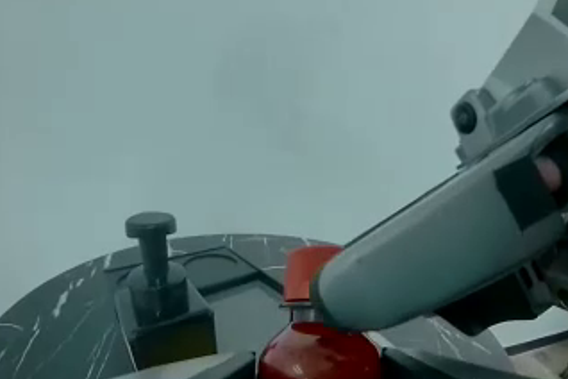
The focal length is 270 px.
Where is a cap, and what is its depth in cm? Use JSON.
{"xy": [306, 261], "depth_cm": 9.2}
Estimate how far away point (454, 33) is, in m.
0.741
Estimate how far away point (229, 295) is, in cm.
32.8
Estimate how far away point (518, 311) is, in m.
0.123
